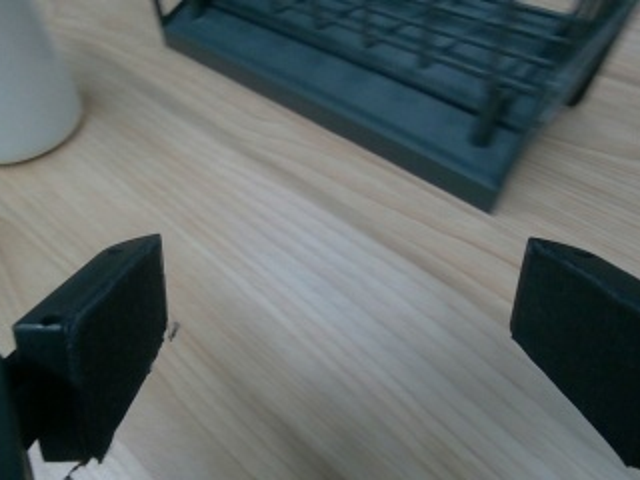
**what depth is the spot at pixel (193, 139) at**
around 22.1 cm

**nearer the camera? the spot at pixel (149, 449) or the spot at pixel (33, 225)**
the spot at pixel (149, 449)

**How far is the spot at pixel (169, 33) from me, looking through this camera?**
around 26.6 cm

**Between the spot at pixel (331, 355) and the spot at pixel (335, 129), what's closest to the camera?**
the spot at pixel (331, 355)

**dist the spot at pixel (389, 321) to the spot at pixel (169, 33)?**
around 22.7 cm

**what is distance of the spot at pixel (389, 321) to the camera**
around 15.6 cm

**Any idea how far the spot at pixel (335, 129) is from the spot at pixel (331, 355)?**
around 11.6 cm

